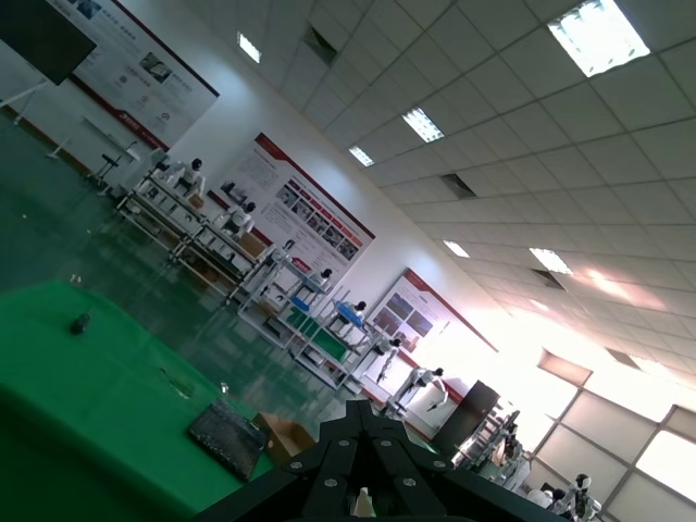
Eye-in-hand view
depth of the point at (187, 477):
78.0 cm
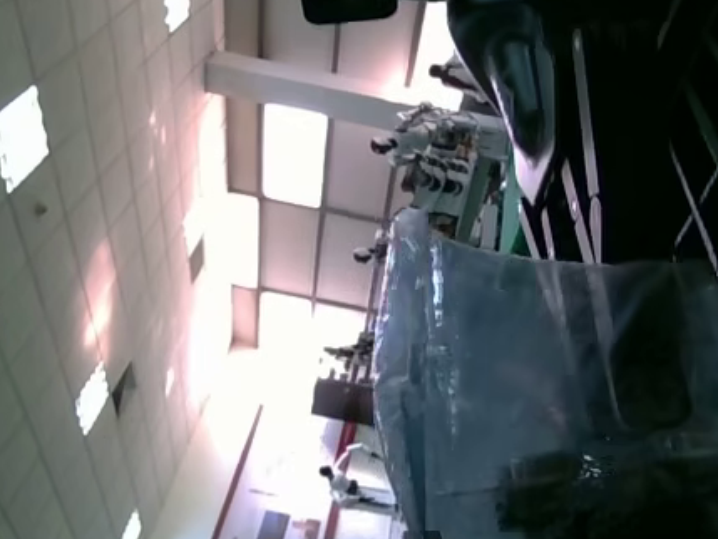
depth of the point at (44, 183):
495.6 cm
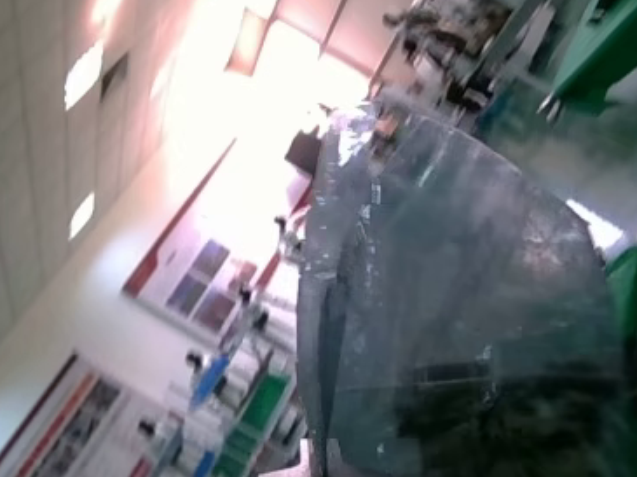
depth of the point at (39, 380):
752.8 cm
